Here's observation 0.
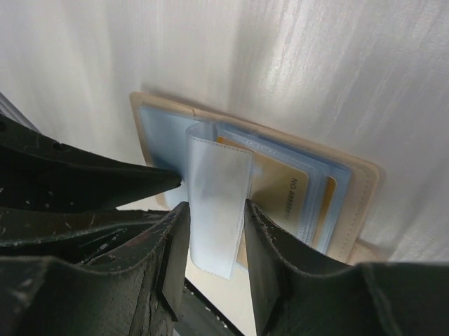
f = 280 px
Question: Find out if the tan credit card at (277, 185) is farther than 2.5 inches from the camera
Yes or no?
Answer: Yes

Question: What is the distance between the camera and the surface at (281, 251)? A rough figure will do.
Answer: 3 inches

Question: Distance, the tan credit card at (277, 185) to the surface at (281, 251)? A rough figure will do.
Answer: 2 inches

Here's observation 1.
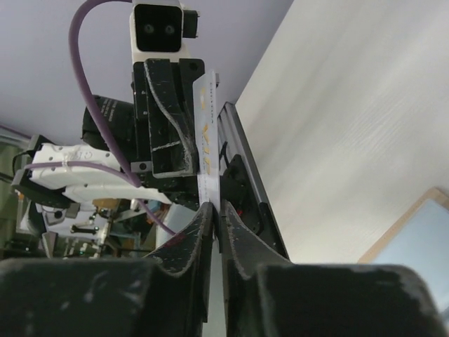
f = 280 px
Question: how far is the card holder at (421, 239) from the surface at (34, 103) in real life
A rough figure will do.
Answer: 31 inches

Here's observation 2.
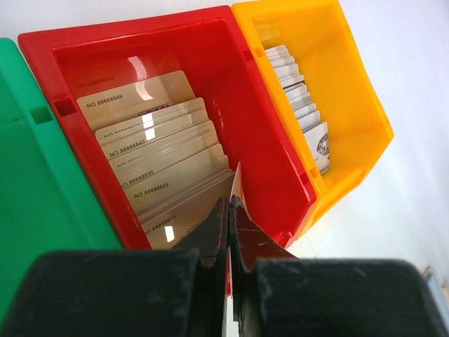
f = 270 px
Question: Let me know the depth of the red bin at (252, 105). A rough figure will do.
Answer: 7 inches

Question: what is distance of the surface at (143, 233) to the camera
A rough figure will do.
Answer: 5 inches

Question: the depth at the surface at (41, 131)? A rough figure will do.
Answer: 5 inches

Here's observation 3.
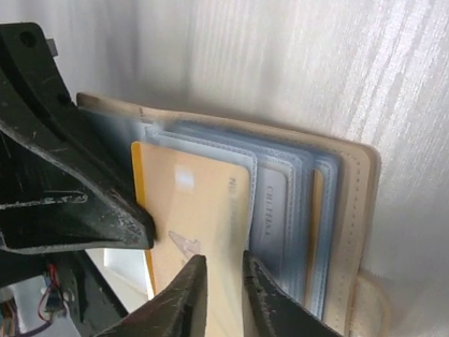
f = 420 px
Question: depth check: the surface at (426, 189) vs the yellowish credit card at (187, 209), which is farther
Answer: The yellowish credit card at (187, 209)

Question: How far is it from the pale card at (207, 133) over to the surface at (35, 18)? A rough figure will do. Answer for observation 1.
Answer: 24 inches

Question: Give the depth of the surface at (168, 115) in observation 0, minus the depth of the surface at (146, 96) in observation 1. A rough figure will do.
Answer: -2 inches

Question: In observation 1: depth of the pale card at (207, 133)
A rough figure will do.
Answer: 6 inches

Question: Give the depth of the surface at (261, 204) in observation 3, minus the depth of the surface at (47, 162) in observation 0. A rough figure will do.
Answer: -1 inch

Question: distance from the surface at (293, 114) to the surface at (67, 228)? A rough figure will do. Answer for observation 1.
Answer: 119 inches

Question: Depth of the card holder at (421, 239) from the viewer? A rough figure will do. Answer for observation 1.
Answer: 9 inches

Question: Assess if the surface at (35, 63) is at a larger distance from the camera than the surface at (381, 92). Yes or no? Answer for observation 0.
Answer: Yes

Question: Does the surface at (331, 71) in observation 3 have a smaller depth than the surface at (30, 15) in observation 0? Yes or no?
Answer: Yes

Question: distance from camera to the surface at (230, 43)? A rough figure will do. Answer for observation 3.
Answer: 6 inches

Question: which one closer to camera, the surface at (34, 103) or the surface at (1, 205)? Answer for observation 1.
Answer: The surface at (34, 103)

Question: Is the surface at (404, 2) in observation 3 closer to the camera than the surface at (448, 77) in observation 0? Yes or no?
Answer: No

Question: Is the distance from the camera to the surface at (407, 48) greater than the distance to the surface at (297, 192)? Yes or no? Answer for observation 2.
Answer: Yes

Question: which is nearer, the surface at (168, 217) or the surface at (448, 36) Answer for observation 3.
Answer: The surface at (448, 36)

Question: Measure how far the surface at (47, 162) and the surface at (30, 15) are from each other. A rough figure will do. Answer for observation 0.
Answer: 8 inches

